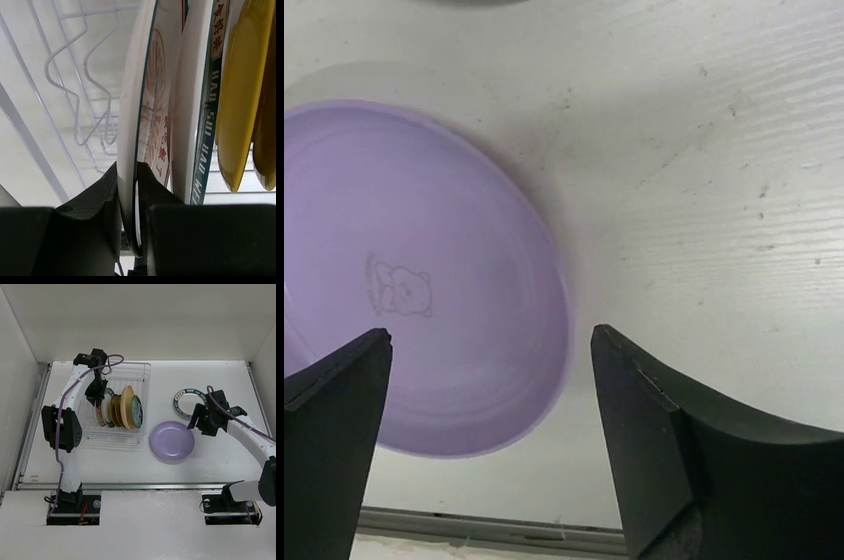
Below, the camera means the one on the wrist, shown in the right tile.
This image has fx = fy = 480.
* **the lavender plate at pixel (x=390, y=271) forward distance from tips along the approach axis:** 8.3 centimeters
